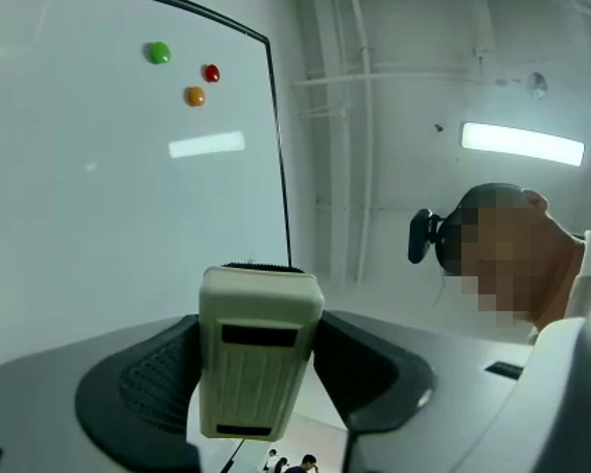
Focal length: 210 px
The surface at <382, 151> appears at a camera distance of 209 centimetres.
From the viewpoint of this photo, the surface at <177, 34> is 18 centimetres away.
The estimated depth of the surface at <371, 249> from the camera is 269 centimetres.
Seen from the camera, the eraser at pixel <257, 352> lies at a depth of 8 centimetres.
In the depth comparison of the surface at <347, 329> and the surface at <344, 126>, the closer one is the surface at <347, 329>.
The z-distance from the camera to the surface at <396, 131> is 195 centimetres.
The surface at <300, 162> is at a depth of 190 centimetres.
